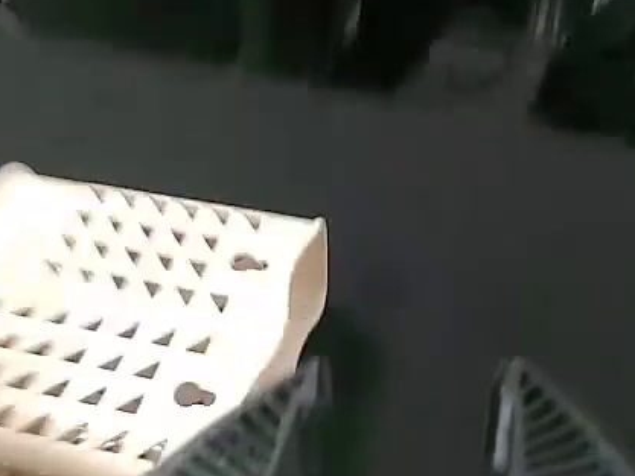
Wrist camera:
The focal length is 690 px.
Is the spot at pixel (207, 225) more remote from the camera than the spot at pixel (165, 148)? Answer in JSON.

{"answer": false}

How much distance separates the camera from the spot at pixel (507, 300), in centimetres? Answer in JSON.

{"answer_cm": 36.9}

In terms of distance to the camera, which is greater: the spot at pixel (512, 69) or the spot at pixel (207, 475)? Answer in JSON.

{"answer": "spot at pixel (512, 69)"}

